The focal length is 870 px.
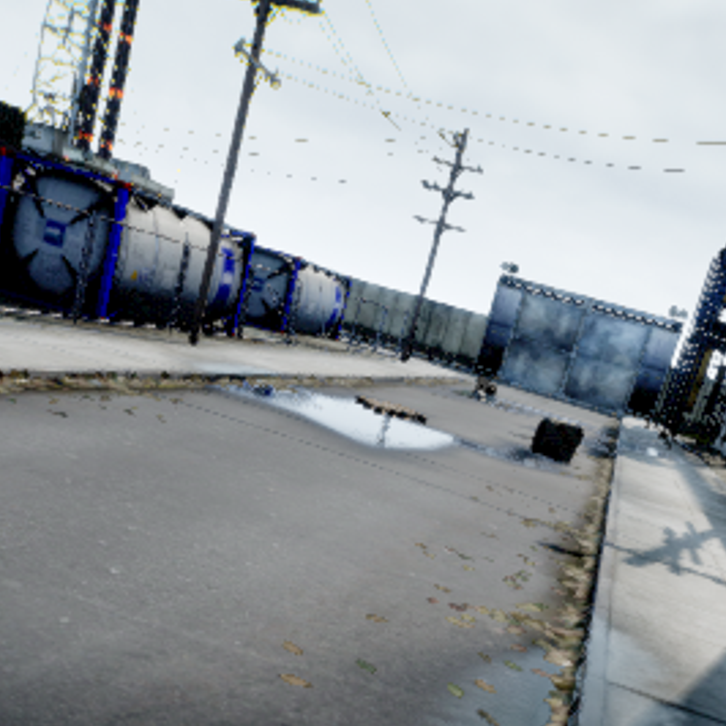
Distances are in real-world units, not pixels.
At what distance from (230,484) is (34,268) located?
528 inches

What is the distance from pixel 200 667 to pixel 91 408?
23.3 ft

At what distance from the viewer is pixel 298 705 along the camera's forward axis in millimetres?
4455

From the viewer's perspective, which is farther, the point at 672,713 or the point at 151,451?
the point at 151,451

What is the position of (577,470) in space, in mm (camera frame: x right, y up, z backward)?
(4678, -2386, -18583)

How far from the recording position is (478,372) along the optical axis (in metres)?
55.0

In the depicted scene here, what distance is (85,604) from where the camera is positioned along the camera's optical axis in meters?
5.12

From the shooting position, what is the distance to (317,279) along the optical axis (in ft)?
126

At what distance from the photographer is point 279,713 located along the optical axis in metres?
4.31

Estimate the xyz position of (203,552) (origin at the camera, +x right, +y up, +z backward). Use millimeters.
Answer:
(-1215, -1480, -6636)

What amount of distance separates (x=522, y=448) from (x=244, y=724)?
16.4 metres

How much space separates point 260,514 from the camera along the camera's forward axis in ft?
26.9

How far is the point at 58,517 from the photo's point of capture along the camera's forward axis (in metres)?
6.62

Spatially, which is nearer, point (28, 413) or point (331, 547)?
point (331, 547)

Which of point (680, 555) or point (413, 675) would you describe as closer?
point (413, 675)

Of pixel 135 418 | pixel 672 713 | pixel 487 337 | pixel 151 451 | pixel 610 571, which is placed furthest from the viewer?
pixel 487 337

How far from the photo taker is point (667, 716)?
16.6 feet

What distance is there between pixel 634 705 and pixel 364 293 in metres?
54.2

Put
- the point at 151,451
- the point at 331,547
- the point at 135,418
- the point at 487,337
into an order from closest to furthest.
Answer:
the point at 331,547, the point at 151,451, the point at 135,418, the point at 487,337

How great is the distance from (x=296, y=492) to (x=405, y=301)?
49074mm

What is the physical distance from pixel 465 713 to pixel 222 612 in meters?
1.71

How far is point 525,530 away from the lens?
35.0 feet

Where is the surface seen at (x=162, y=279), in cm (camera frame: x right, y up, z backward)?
(-479, 183, -2227)
